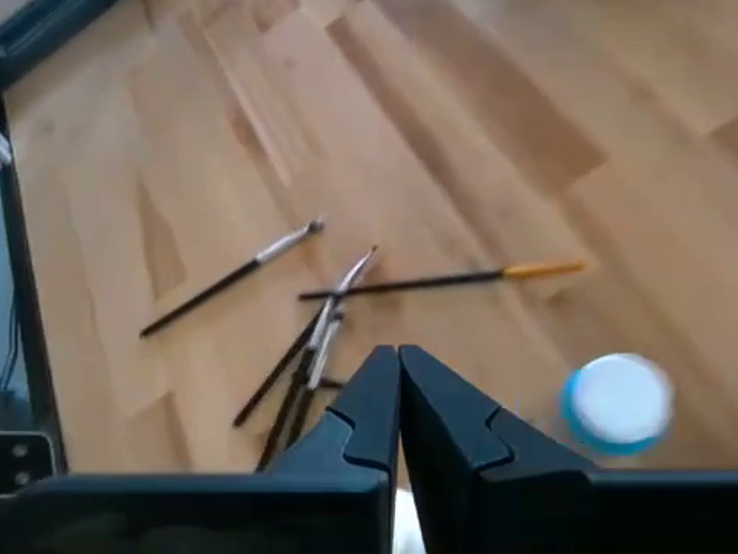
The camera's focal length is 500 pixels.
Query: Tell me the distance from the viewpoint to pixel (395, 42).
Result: 37.0 cm.
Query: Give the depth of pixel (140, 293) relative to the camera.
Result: About 36.9 cm from the camera.
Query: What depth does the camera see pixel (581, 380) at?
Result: Roughly 16.4 cm from the viewpoint.
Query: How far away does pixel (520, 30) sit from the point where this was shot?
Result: Depth: 33.7 cm.
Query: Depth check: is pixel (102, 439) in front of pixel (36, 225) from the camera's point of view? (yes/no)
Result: Yes.
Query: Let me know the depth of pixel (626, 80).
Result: I'd estimate 30.0 cm.
